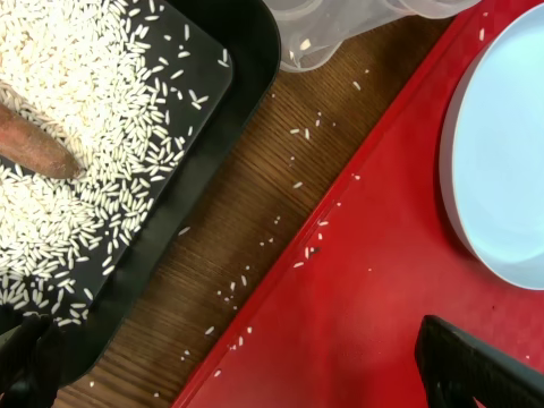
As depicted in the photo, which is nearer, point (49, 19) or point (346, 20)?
point (49, 19)

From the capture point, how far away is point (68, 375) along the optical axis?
0.145m

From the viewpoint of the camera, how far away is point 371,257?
23.5cm

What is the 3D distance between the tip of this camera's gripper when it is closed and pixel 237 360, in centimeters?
13.2

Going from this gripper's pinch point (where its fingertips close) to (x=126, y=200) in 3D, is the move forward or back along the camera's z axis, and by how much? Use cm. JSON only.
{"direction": "forward", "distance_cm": 8.4}

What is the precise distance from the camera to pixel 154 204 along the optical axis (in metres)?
0.183

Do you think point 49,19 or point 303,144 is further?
point 303,144

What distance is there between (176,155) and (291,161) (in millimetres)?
65

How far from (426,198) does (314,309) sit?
0.332 ft

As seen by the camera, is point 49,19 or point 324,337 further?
point 324,337

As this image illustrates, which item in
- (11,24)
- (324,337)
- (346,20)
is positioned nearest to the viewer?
(11,24)

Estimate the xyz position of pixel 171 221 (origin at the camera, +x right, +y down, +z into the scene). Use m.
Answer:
(-0.046, 0.008, 0.165)

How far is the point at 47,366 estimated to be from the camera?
84 mm

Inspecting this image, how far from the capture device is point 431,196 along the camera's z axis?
245mm

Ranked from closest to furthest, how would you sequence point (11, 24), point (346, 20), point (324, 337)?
point (11, 24) < point (346, 20) < point (324, 337)

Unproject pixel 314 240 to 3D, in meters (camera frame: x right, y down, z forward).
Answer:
(0.024, 0.022, 0.220)

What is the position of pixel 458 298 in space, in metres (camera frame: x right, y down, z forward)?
(0.128, 0.066, 0.265)

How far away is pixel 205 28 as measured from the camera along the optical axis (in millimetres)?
180

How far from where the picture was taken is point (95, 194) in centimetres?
17.2

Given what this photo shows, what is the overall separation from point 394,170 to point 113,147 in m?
0.163

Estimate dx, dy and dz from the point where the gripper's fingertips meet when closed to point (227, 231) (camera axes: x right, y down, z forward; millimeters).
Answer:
(-16, -19, 108)

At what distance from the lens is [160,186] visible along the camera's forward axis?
183 millimetres

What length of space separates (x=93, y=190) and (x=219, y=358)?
4.59 inches

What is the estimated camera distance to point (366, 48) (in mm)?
217

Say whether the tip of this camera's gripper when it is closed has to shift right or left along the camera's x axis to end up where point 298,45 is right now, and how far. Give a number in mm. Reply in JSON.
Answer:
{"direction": "right", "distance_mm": 23}

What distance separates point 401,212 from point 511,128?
3.89 inches

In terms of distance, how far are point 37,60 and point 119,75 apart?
3.5 cm
